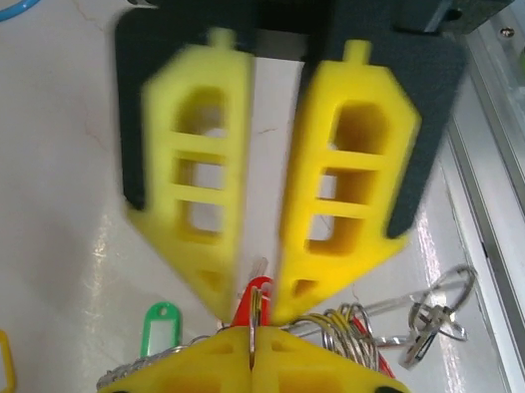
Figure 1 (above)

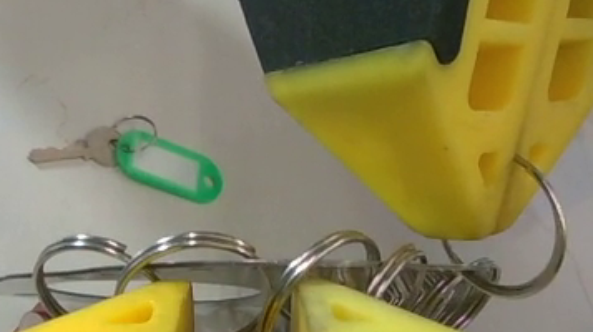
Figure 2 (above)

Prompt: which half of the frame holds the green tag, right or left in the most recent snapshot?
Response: Left.

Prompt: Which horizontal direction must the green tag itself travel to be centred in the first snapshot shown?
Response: Right.

